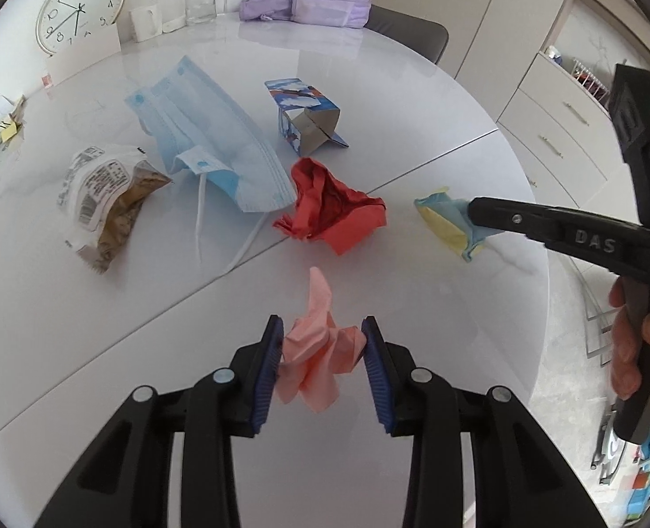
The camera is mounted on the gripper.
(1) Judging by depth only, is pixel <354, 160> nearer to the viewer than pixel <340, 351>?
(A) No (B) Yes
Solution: (A) No
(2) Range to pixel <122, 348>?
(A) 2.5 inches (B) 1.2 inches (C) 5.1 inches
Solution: (C) 5.1 inches
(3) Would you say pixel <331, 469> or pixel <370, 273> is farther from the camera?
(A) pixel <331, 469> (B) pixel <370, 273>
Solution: (B) pixel <370, 273>
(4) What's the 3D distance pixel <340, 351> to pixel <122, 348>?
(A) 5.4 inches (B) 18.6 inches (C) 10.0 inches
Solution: (A) 5.4 inches
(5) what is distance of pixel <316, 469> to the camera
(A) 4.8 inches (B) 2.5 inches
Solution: (A) 4.8 inches
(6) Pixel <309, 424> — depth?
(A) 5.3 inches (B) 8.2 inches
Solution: (A) 5.3 inches
